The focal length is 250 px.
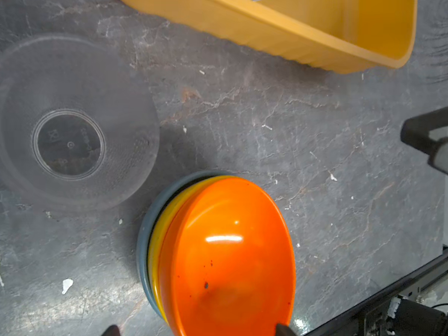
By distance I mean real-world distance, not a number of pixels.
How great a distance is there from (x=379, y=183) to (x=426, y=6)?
0.33m

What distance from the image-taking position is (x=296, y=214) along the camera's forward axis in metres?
0.32

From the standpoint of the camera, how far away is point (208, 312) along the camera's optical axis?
18.0cm

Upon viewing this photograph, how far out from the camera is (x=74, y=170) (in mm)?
173

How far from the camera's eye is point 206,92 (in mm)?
241

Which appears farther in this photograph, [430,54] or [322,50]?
[430,54]

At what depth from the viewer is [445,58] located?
58.7cm

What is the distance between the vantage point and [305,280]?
1.060 feet

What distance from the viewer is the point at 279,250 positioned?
198 millimetres

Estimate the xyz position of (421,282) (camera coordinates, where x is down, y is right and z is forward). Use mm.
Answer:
(211, 379, 515)

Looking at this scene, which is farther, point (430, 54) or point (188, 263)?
point (430, 54)

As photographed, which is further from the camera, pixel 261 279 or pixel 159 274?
pixel 261 279

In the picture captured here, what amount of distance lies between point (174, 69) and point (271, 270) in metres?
0.18

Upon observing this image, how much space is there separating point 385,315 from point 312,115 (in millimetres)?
338

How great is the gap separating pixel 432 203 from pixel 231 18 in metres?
0.59

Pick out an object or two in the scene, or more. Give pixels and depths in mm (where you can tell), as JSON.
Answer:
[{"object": "clear cup", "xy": [67, 119]}, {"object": "orange bowl", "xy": [227, 275], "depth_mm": 200}]

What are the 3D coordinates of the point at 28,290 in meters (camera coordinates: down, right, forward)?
(0.077, -0.133, 0.153)

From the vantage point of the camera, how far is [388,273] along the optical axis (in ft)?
1.49
